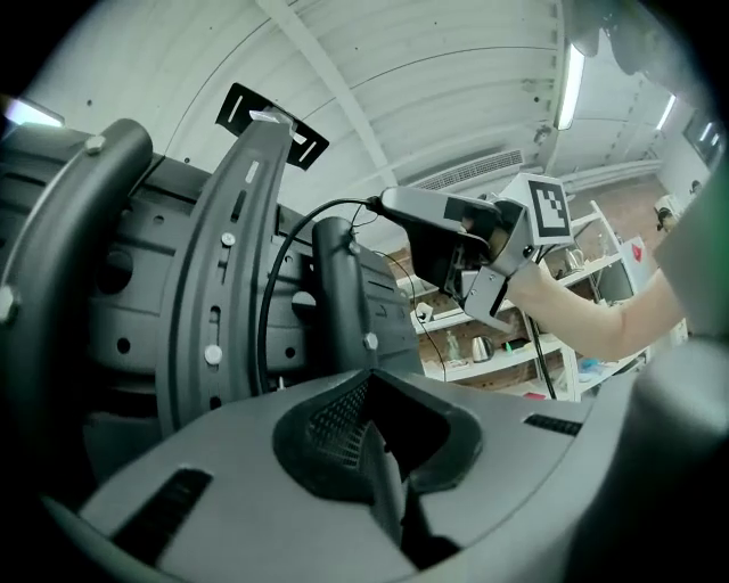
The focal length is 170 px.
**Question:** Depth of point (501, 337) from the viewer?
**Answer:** 1.535 m

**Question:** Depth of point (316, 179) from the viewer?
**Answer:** 1.440 m

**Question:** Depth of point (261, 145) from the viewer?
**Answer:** 0.171 m

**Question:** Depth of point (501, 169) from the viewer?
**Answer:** 1.234 m

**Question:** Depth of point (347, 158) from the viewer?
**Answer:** 1.306 m

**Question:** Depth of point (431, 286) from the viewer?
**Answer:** 1.880 m

